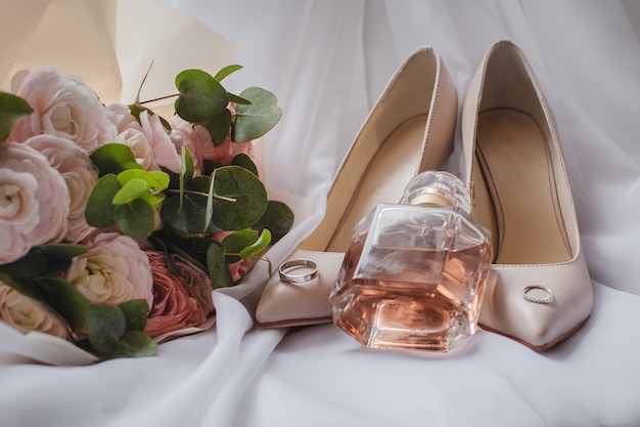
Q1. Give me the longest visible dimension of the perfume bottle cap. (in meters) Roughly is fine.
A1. 0.04 m

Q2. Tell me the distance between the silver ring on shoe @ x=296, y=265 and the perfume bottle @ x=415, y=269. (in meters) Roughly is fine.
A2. 0.09 m

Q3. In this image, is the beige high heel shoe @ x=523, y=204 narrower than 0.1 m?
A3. yes

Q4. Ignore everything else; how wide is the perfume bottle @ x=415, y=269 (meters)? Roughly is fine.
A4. 0.08 m

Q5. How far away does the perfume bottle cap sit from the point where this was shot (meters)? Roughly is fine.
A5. 0.53 m

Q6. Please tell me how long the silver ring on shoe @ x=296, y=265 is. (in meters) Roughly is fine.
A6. 0.02 m

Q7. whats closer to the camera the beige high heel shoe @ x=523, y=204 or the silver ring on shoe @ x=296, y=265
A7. the silver ring on shoe

